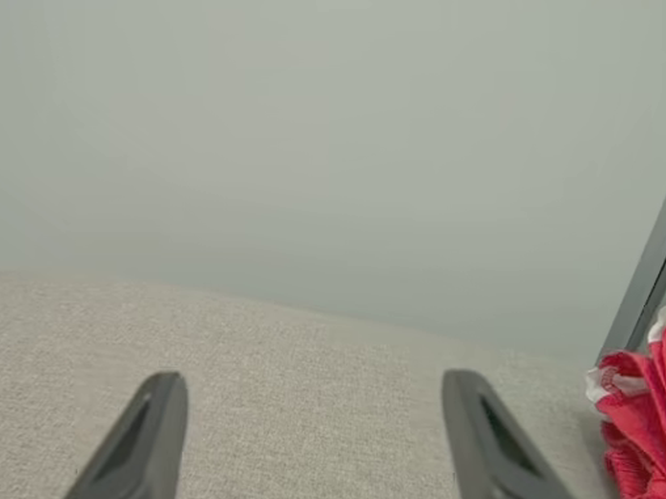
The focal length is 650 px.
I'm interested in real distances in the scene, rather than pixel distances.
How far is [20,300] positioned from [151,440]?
414 millimetres

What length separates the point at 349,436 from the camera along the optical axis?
13.22 inches

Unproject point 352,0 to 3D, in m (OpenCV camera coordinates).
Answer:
(0.019, -0.244, 0.657)

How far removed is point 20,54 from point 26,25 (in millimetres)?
31

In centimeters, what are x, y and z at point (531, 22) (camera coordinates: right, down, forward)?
(19.6, -22.3, 65.6)

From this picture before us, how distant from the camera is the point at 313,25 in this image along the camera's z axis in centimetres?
66.7

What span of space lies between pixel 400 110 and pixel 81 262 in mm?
417

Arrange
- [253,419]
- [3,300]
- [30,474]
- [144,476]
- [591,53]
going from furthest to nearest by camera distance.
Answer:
[591,53] > [3,300] > [253,419] > [30,474] > [144,476]

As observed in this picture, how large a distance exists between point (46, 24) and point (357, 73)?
32.5cm

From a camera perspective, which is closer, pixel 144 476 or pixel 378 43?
pixel 144 476

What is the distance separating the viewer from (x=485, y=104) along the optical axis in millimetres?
687

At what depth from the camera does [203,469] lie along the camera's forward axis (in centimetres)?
29.4

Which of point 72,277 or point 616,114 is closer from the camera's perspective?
point 72,277

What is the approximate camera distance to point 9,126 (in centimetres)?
72.3

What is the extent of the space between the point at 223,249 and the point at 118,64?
0.229 metres

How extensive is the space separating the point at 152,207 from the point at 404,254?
0.296 metres

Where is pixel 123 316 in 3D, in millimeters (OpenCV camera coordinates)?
(-144, 47, 441)

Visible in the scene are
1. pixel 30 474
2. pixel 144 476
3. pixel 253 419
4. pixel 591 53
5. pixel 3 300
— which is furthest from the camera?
pixel 591 53

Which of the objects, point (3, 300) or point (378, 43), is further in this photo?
point (378, 43)

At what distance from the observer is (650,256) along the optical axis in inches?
29.18

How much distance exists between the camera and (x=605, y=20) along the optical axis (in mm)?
652

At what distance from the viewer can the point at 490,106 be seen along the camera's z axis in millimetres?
687

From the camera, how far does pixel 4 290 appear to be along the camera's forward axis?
18.29 inches
